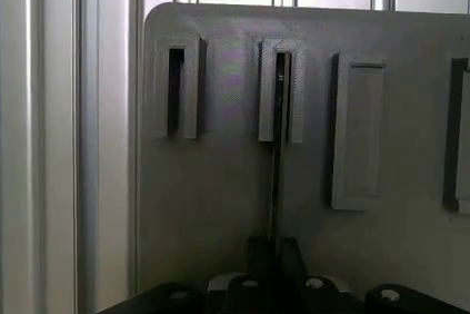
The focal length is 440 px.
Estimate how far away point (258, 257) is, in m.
0.134
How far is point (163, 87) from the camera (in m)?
0.150
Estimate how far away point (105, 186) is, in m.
0.178
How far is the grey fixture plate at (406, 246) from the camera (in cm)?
17.2
